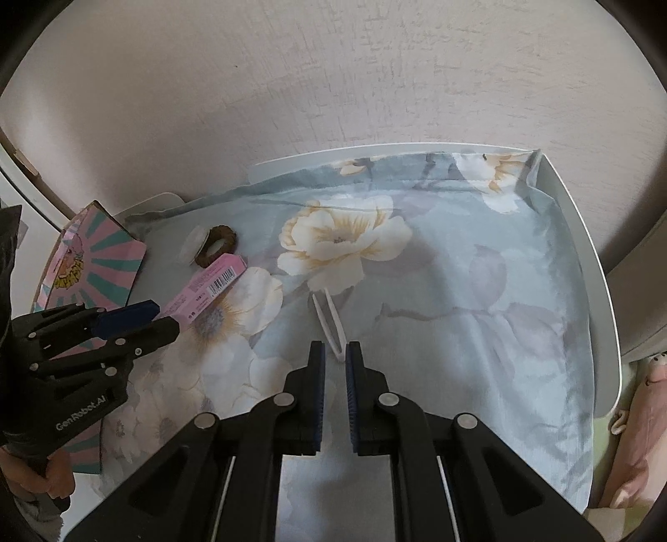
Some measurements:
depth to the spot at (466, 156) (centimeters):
16
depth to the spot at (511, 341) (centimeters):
12
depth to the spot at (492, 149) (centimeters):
15
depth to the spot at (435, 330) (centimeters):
14
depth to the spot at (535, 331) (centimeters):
11
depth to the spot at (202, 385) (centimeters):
16
